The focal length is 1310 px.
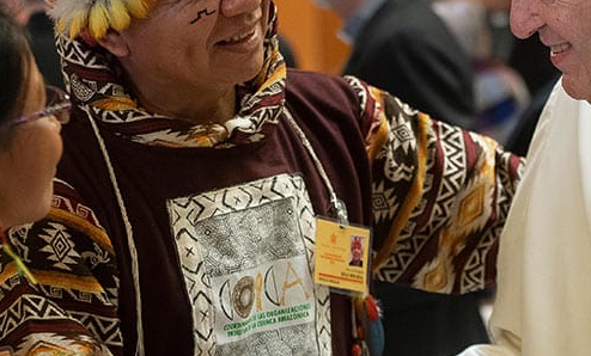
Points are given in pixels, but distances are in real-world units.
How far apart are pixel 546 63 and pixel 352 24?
0.75 m

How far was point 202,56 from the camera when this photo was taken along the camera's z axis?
2.17 m

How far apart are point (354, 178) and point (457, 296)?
4.69ft

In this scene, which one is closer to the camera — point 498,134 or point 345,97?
point 345,97

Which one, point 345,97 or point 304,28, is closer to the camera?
point 345,97

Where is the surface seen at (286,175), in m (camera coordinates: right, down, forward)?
(-0.02, -0.01, 2.27)

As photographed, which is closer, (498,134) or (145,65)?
(145,65)

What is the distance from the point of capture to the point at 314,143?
7.68ft

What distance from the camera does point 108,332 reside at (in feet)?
6.82

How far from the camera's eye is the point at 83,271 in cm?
206

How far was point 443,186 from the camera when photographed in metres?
2.44

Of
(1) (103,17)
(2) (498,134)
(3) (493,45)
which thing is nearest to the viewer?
(1) (103,17)

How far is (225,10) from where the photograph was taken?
2.15 meters

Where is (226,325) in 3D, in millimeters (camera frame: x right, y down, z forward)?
(-113, 242, 2160)

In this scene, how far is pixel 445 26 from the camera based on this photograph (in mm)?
4457

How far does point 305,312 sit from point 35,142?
2.31 ft

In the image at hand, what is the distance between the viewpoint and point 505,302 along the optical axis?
7.75 ft

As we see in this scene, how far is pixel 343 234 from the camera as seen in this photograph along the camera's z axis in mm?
2286

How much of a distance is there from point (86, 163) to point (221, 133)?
9.0 inches

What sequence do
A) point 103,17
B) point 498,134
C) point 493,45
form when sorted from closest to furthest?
point 103,17
point 498,134
point 493,45

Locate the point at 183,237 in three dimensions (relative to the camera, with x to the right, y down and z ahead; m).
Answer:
(-0.18, 0.10, 2.15)

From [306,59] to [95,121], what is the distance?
6.13 meters

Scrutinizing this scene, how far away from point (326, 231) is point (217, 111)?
0.92 feet
